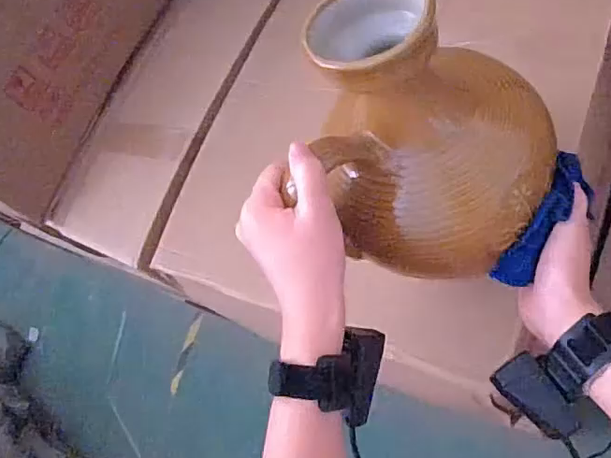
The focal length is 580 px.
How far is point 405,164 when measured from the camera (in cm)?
40.1

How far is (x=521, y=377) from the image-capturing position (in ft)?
1.227

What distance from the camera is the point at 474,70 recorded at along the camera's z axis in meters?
0.398

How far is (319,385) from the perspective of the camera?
0.351 meters

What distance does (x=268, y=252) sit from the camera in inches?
14.59

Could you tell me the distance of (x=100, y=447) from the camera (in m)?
1.920

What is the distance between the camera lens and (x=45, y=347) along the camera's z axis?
2353mm

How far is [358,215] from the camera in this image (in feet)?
1.412
